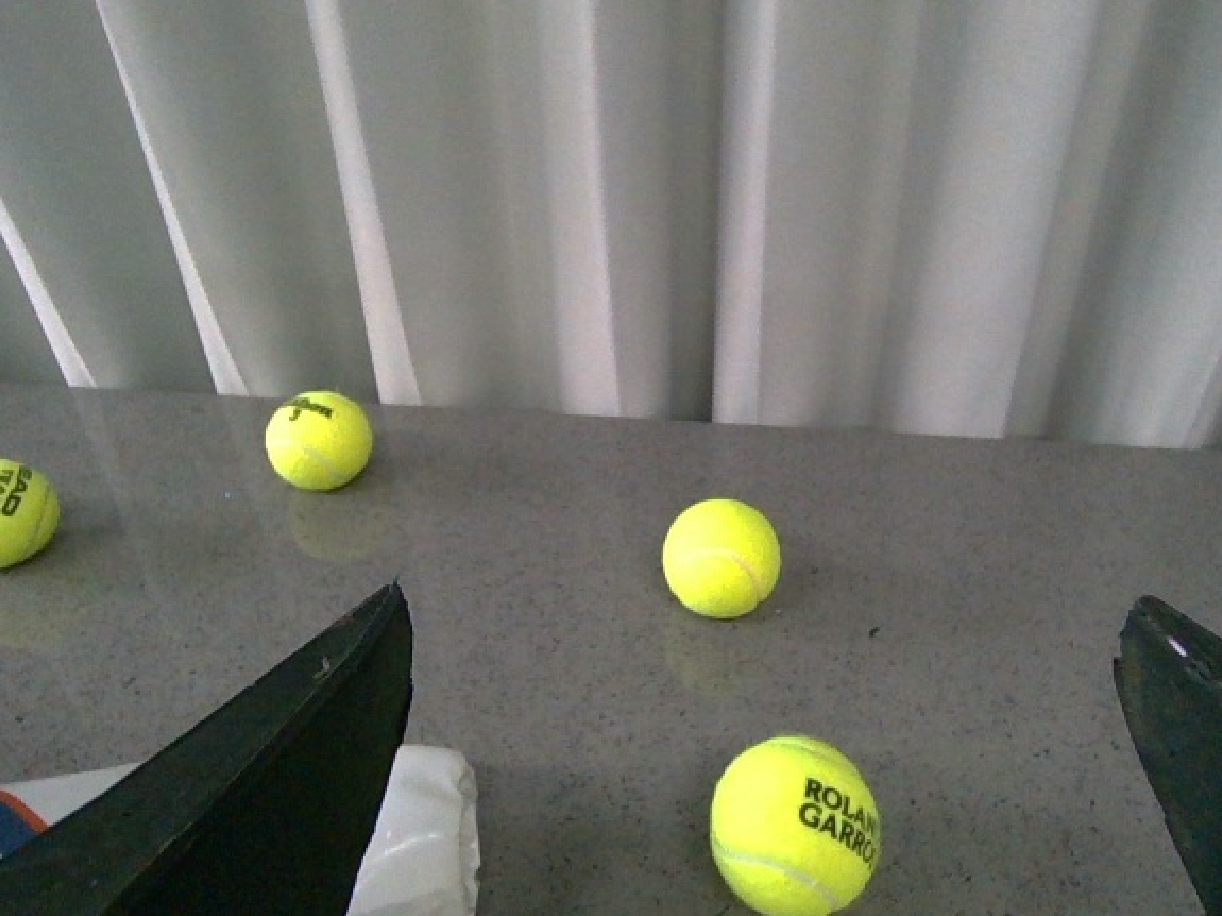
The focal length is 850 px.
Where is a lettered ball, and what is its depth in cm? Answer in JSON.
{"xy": [791, 825], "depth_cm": 31.8}
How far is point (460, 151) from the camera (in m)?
0.617
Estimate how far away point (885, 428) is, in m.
0.724
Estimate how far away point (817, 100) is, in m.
0.557
